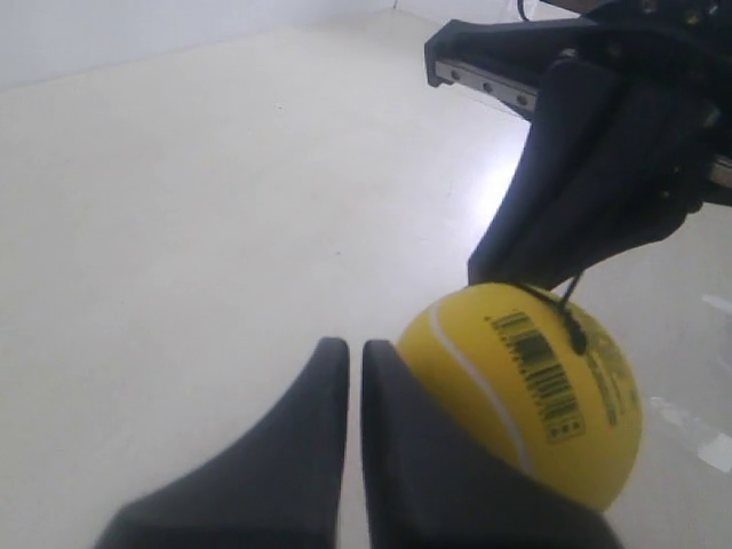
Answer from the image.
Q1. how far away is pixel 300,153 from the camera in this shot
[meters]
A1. 0.546m

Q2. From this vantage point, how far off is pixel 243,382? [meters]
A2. 0.311m

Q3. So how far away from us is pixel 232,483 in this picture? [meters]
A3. 0.063m

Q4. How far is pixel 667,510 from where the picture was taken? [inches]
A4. 12.3in

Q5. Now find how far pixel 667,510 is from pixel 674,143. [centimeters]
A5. 23.5cm

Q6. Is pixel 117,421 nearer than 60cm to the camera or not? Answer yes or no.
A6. yes

